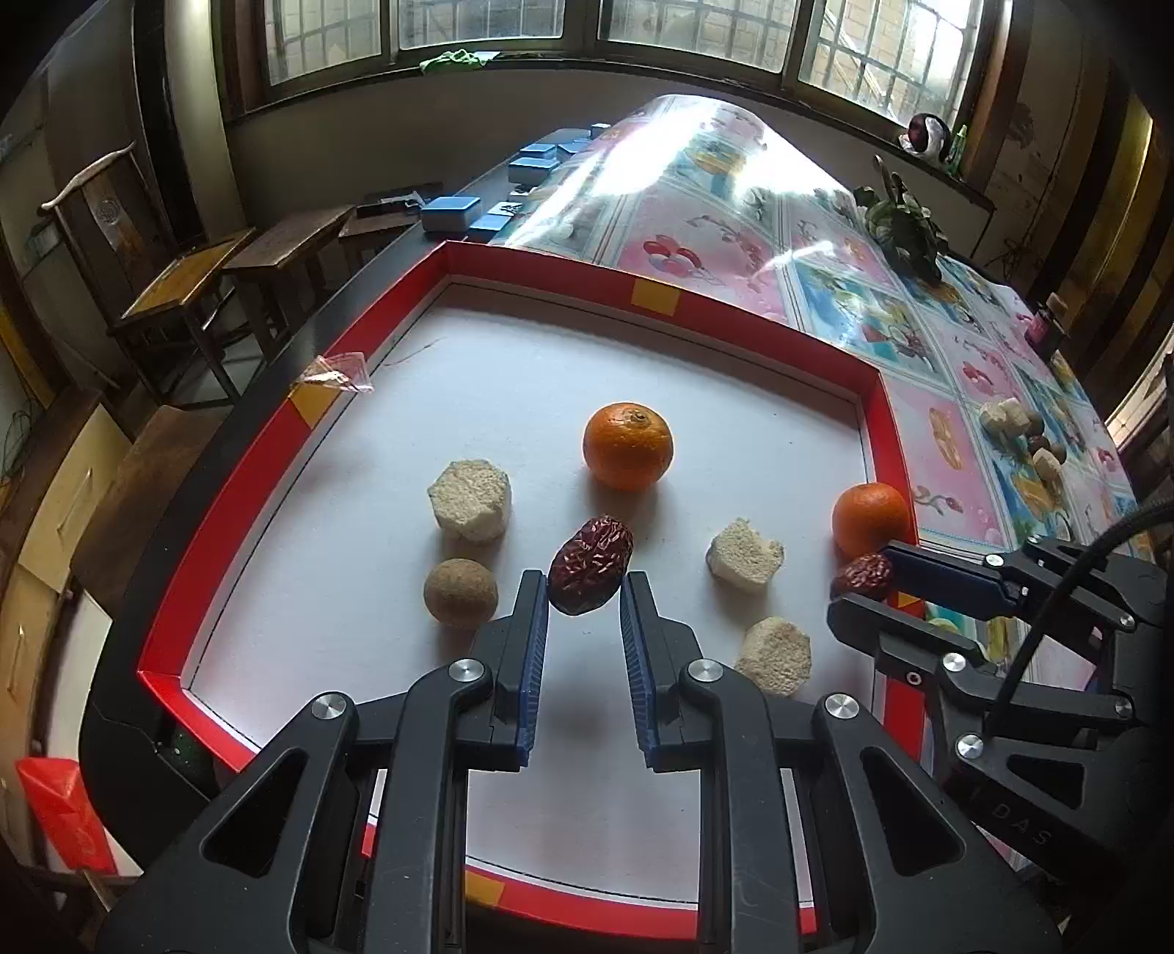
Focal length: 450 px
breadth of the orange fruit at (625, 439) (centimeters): 3.2
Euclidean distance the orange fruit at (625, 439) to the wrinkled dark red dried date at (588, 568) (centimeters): 5.6
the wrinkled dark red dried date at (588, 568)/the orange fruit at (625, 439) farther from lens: orange fruit
